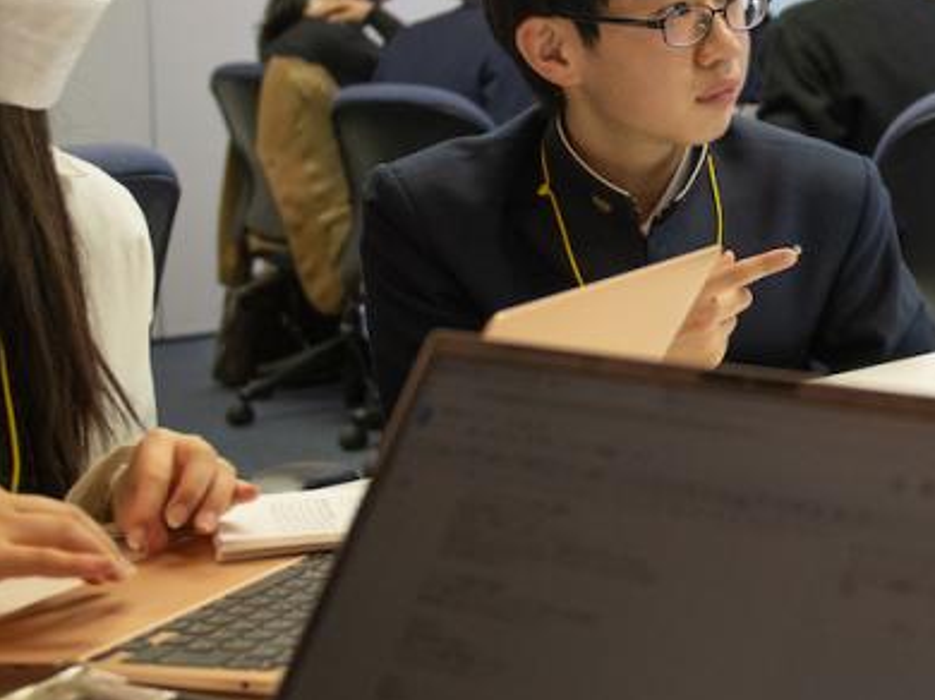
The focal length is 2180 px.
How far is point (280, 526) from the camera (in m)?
1.740
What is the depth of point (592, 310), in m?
1.533
